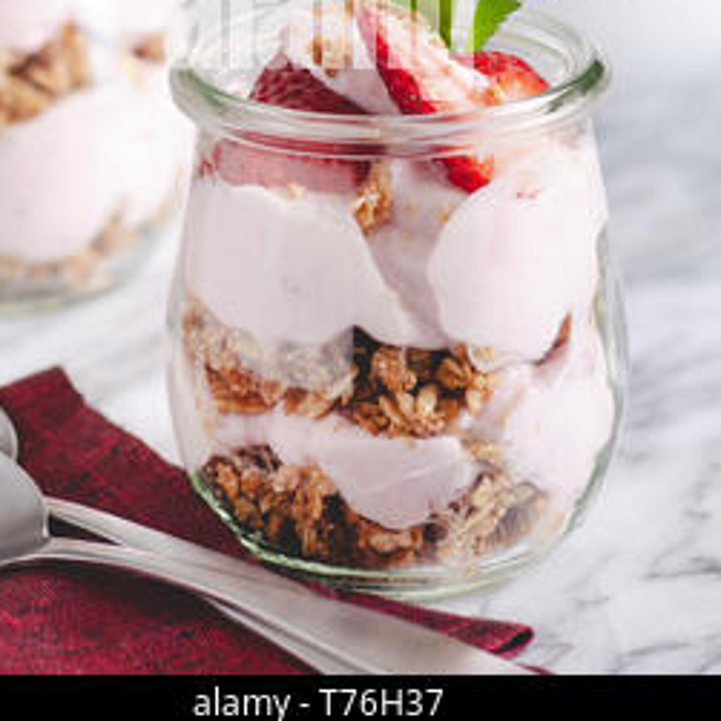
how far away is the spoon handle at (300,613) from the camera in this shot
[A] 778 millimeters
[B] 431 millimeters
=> [B] 431 millimeters
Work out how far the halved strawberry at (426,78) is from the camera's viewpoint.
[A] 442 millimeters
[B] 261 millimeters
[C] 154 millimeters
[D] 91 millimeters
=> [A] 442 millimeters
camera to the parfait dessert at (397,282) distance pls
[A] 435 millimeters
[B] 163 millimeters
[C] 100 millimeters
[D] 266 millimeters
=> [A] 435 millimeters
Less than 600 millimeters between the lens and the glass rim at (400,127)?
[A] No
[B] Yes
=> [B] Yes
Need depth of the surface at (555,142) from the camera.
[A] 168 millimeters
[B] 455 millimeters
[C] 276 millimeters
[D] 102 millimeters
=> [B] 455 millimeters
